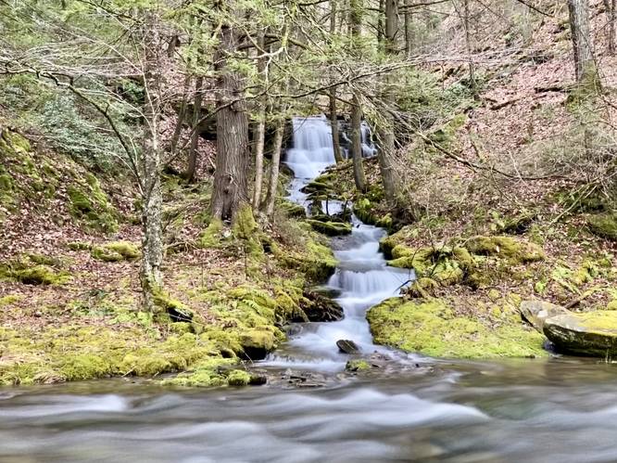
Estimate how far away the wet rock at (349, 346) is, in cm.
777.0
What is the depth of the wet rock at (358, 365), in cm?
678.1
